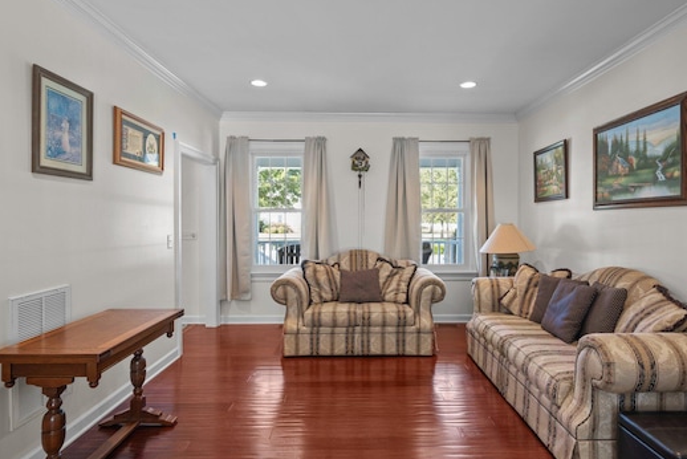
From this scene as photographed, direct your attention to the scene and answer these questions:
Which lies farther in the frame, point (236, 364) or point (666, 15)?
point (236, 364)

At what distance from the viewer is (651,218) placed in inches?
113

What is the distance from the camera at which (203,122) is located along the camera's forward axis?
4.88 meters

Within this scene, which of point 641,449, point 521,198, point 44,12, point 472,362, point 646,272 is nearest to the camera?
point 641,449

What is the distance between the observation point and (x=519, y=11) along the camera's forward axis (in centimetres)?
262

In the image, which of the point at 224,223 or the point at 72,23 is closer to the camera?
the point at 72,23

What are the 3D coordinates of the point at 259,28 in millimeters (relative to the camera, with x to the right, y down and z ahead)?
(-576, -1387, 2964)

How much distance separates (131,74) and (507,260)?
3903 millimetres

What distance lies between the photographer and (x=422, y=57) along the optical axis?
3418 mm

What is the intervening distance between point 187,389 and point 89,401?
28.0 inches

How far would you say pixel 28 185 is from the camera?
2.34m

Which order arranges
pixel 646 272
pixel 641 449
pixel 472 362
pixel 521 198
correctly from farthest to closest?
1. pixel 521 198
2. pixel 472 362
3. pixel 646 272
4. pixel 641 449

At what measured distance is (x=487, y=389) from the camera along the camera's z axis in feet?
10.7

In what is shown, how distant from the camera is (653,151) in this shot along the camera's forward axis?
2.83 metres

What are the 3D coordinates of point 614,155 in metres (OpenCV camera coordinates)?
(2.14, -0.58, 3.24)

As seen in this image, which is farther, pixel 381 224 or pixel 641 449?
pixel 381 224

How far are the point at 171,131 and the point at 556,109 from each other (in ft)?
12.5

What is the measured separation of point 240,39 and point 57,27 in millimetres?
1100

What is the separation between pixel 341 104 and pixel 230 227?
1999 mm

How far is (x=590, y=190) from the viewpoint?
3.63 metres

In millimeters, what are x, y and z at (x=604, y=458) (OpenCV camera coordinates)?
(1288, 1128, 2055)

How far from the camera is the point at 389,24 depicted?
2843mm

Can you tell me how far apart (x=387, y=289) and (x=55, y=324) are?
2.93 m
